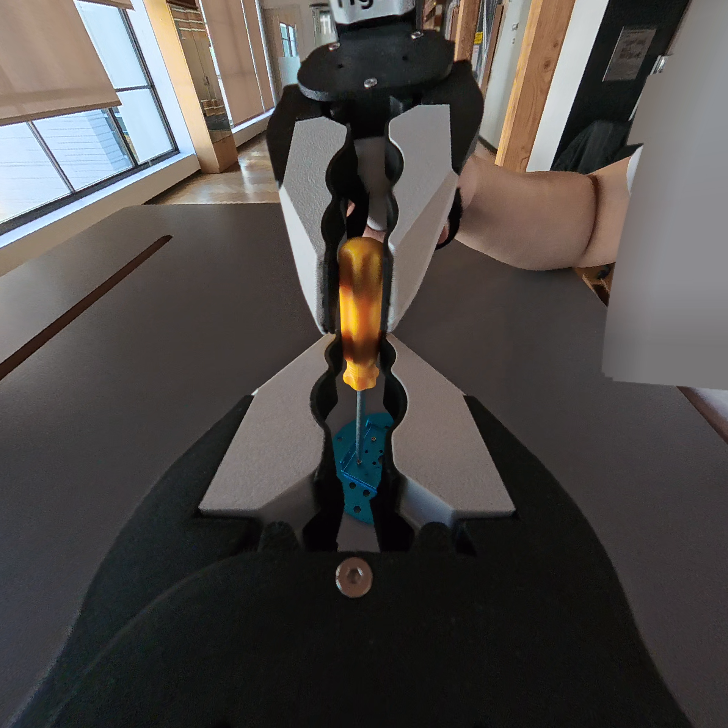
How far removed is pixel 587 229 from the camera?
31.7cm

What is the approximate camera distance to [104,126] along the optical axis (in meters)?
3.846

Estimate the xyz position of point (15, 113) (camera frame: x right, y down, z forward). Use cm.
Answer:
(-318.4, -228.7, 279.0)

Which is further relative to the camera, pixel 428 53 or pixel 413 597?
pixel 428 53

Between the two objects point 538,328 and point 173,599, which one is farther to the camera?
point 538,328

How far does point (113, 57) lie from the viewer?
399.7 cm

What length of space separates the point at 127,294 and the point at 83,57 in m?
5.247

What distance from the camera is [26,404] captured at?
0.254 meters

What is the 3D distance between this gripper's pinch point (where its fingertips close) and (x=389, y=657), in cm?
12.4

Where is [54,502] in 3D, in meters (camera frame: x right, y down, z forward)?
(-0.198, 0.089, 0.195)

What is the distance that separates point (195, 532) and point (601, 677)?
68 mm

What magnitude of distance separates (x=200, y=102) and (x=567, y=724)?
6.803m

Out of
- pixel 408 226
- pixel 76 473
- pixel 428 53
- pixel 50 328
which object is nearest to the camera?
pixel 408 226

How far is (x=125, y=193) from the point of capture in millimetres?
3808

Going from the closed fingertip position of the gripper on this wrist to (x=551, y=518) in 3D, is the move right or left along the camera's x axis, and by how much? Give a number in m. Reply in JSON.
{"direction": "right", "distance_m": 0.039}

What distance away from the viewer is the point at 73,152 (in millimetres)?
3497

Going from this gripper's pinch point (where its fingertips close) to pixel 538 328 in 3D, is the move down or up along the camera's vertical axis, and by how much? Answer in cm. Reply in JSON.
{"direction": "up", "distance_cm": 2.1}

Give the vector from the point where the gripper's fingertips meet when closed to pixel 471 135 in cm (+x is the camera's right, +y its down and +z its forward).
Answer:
(4.2, -7.3, -3.6)

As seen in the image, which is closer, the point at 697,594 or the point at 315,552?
the point at 315,552

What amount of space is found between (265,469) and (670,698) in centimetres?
7.5

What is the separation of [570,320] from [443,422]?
0.977 feet

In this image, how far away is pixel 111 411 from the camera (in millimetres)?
246

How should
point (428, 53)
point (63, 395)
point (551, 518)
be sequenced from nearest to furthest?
point (551, 518) < point (428, 53) < point (63, 395)

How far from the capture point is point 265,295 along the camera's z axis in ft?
1.183

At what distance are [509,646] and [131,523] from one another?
2.78 inches

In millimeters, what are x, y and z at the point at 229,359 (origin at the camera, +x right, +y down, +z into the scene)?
(-126, -4, 285)

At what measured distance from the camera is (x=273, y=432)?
83 millimetres
